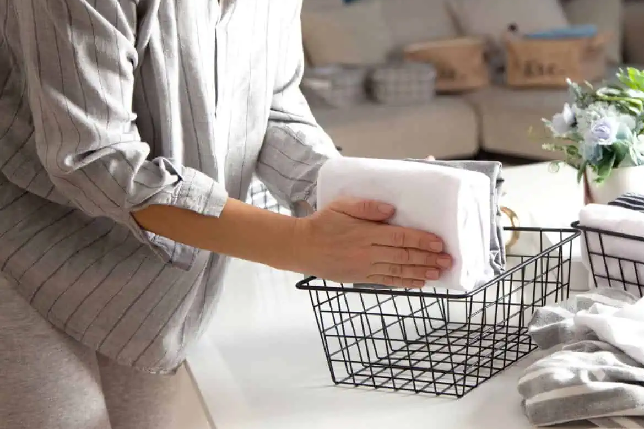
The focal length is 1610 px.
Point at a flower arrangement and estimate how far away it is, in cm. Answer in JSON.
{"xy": [624, 124], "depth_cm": 229.8}
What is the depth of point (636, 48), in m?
5.842
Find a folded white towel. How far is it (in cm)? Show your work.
Position in the image: (424, 208)
Opposite edges: (333, 159), (489, 245)
Size in pixels = sqrt((489 - 333)^2 + (245 - 159)^2) = 178 px
True size ≈ 19.8 cm
Distance = focal length * true size / size in pixels = 1610 * 19.8 / 178 = 179.1 cm
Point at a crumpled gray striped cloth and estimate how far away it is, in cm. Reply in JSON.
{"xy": [599, 375], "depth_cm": 170.6}
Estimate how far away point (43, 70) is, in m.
1.820
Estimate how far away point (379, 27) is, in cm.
567.3
